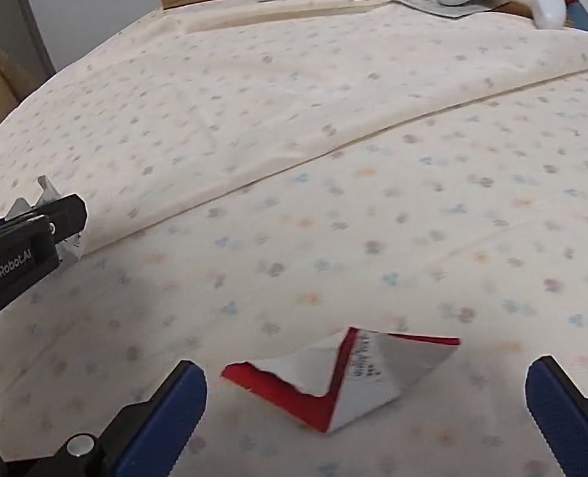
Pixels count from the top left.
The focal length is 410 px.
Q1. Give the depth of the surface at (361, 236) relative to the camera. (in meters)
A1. Roughly 0.197 m

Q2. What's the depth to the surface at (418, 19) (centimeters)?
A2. Roughly 36.4 cm

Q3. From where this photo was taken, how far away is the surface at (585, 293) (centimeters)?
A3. Roughly 15.4 cm

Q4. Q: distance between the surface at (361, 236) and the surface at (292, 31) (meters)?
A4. Roughly 0.276 m

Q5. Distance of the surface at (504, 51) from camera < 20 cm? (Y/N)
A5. N

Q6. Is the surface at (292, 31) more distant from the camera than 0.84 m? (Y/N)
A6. N

